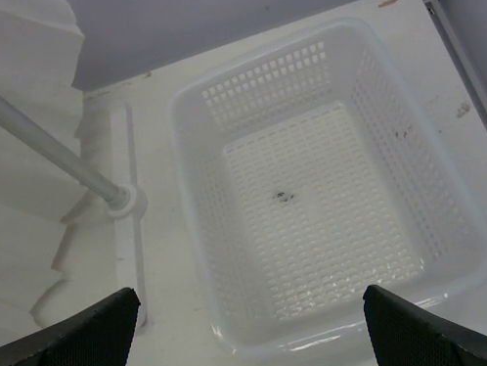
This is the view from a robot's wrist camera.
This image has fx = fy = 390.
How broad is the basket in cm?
26.1 centimetres
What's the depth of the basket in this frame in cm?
48.9 centimetres
